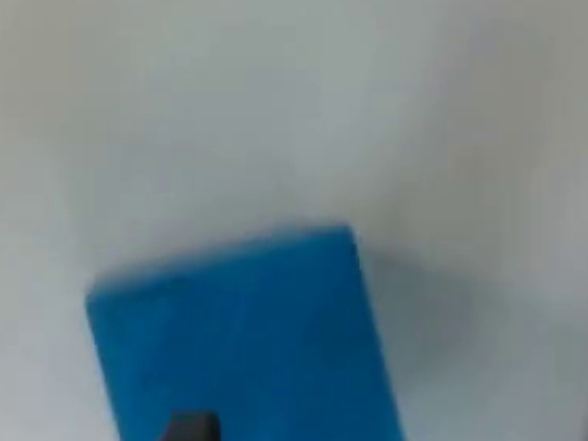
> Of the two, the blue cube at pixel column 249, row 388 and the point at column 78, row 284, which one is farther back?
My answer is the point at column 78, row 284.
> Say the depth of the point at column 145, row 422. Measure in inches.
It's roughly 6.7 inches from the lens.
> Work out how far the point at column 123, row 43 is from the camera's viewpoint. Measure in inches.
I'd say 8.4 inches.
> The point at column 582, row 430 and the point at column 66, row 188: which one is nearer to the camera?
The point at column 582, row 430 is closer to the camera.
